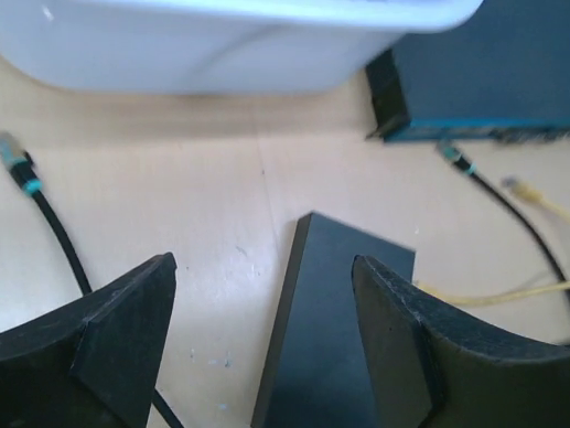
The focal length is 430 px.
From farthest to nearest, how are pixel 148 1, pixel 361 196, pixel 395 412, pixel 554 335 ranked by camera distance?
pixel 554 335 → pixel 361 196 → pixel 148 1 → pixel 395 412

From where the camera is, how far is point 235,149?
0.343 m

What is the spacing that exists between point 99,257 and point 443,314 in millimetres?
249

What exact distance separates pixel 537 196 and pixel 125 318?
1.564 feet

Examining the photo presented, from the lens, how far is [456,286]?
394 millimetres

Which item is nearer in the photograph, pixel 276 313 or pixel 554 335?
pixel 276 313

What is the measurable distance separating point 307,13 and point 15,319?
24.2cm

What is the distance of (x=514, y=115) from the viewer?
0.419 m

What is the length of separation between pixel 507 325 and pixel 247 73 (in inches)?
12.96

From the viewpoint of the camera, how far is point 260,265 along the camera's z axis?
0.326 meters

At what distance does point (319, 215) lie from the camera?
328 mm

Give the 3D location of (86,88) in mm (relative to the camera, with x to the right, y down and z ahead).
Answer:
(-137, -86, 295)

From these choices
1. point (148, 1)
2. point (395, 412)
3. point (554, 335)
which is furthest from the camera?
point (554, 335)

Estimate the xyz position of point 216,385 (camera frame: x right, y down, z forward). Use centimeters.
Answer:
(-4.7, 11.7, 29.2)

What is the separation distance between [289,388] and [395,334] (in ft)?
0.690

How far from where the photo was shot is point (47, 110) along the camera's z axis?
0.294 m

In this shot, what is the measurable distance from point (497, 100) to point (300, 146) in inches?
8.02

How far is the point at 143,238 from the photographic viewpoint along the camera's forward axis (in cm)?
29.8

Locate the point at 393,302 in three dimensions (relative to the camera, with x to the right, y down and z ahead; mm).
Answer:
(25, 20, 99)

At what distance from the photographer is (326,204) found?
362 millimetres

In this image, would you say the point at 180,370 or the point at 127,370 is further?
the point at 180,370

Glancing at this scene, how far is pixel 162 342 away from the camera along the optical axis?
0.135 m

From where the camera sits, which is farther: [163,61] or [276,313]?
[276,313]
